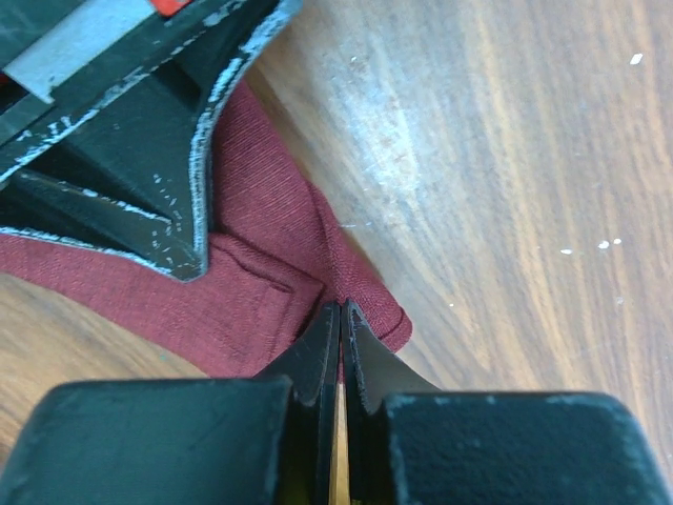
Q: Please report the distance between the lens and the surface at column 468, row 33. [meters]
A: Around 0.155 meters
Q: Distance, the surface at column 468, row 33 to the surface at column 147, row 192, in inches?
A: Around 5.1 inches
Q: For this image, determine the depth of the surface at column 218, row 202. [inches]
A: Around 6.5 inches
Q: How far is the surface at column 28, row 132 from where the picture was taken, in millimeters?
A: Around 85 millimeters
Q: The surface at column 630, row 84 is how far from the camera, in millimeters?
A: Around 170 millimeters
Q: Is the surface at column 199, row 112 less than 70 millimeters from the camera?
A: No
